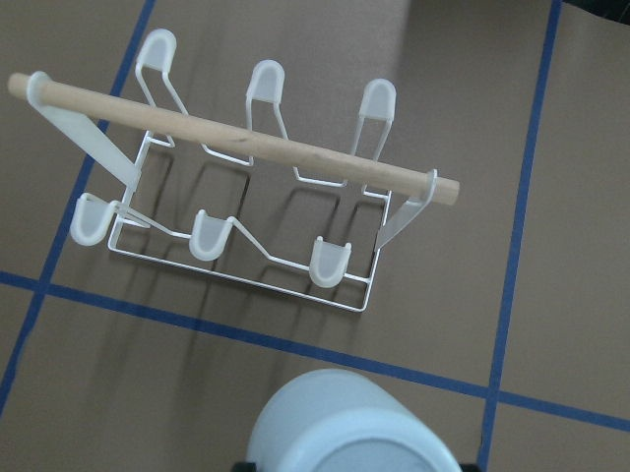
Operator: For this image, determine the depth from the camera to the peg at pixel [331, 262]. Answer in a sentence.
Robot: I'd estimate 247 millimeters.
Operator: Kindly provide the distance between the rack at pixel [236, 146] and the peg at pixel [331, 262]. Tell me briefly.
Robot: Around 80 millimeters.
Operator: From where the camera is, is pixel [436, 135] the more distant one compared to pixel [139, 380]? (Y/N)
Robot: Y
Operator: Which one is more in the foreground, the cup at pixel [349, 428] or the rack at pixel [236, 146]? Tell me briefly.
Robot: Should be the cup.
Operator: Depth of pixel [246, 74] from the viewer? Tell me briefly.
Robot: About 442 millimeters.
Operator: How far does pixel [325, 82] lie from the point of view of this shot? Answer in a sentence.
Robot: I'd say 444 millimeters.
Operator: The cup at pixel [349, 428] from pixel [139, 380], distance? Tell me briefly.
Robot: Straight line: 290 millimeters.
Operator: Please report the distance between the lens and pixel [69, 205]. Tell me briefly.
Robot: 407 millimeters from the camera.
